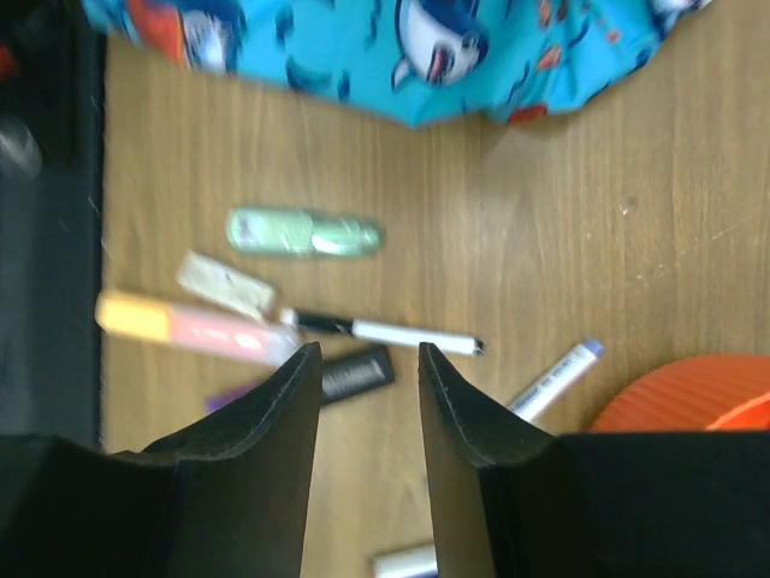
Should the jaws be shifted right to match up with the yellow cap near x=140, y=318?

No.

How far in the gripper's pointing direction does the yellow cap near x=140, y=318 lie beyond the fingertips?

3.1 inches.

